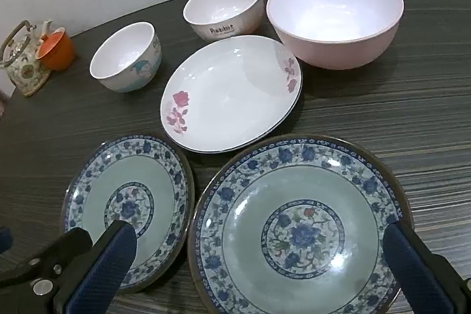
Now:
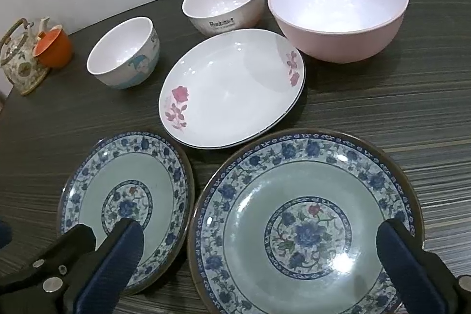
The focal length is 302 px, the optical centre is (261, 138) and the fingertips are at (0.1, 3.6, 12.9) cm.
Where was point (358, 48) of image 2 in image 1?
[354, 56]
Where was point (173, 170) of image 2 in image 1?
[174, 173]
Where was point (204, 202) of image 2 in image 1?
[203, 204]
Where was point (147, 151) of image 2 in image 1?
[149, 154]
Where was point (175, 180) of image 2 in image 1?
[175, 182]
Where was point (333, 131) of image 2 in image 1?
[328, 137]
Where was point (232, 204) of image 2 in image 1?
[231, 206]
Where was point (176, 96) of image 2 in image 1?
[177, 101]
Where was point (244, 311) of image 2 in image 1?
[241, 309]
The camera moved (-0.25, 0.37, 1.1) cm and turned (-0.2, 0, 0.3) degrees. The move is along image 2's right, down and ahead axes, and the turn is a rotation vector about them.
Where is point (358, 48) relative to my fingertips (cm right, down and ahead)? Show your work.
Match in image 1: (354, 56)
Lens distortion: small
Without the rotation = (354, 56) rotated by (0.2, 0, -0.3) degrees = (354, 54)
Disparity in y = 54 - 48 = 6 px, too small to triangulate
Depth ≈ 26.8 cm
Right of the camera ≈ 9.3 cm
Down from the camera ≈ -8.6 cm
Offset = (right, down, depth) - fingertips = (9.3, -8.6, 26.8) - (0.1, 3.6, 12.9) = (9.2, -12.2, 13.9) cm
If I closed now, would that point be between the fingertips? no
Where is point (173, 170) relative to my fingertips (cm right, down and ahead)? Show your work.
Match in image 1: (174, 173)
Lens distortion: small
Without the rotation = (174, 173) rotated by (0.2, 0, -0.3) degrees = (174, 172)
Disparity in y = 172 - 170 = 2 px, too small to triangulate
Depth ≈ 30.1 cm
Right of the camera ≈ -9.0 cm
Down from the camera ≈ 3.3 cm
Offset = (right, down, depth) - fingertips = (-9.0, 3.3, 30.1) - (0.1, 3.6, 12.9) = (-9.1, -0.3, 17.2) cm
If I closed now, would that point be between the fingertips? no
